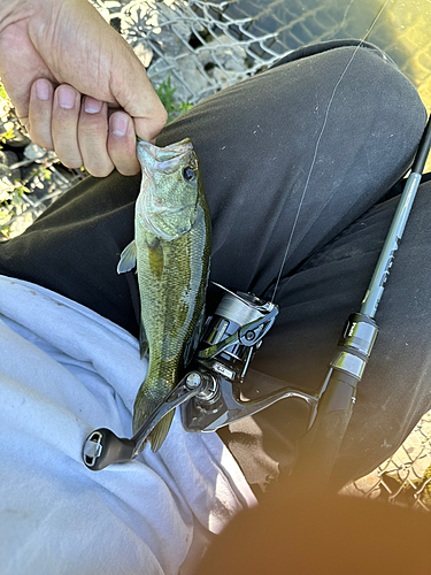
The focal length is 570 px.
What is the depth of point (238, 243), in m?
0.492
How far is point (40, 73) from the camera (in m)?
0.463
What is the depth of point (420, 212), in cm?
48.2
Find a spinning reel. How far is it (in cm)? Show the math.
Location: (207, 381)
Edge pixels: (90, 468), (276, 316)
Apparent size = √((276 - 90)² + (468 - 316)²) = 240 px
Physical size ≈ 18.0 cm
Distance from the camera = focal length · physical size / apparent size = 570 · 18.0 / 240 = 42.8 cm
